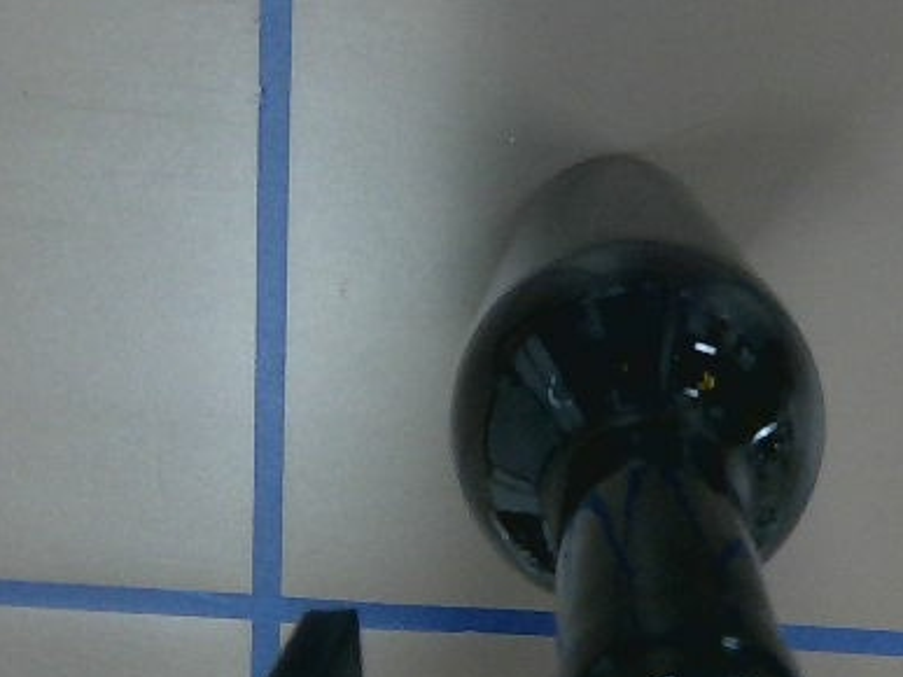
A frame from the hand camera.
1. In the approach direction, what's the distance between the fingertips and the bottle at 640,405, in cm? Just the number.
2.4
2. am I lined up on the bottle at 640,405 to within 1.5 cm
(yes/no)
no
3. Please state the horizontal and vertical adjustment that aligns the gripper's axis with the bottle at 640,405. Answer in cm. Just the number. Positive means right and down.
-0.5, -2.8
